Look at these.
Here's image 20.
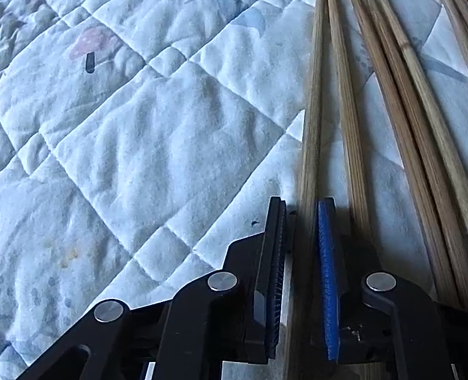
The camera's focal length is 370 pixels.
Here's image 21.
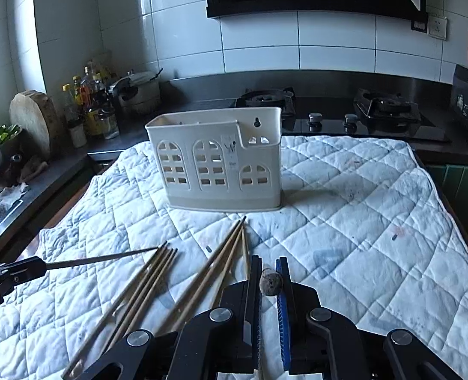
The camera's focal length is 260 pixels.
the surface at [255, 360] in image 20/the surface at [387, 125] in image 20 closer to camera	the surface at [255, 360] in image 20
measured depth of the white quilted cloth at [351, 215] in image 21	0.359 meters
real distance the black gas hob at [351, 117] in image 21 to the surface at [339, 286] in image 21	0.586 meters
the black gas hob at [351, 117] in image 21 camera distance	0.697 meters
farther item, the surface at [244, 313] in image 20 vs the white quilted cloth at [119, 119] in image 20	the white quilted cloth at [119, 119] in image 20
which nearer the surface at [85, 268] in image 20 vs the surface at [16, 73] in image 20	the surface at [85, 268] in image 20
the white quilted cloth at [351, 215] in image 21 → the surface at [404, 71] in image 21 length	0.943 meters
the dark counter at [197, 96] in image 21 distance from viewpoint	1.158 meters
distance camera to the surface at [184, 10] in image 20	0.186 meters
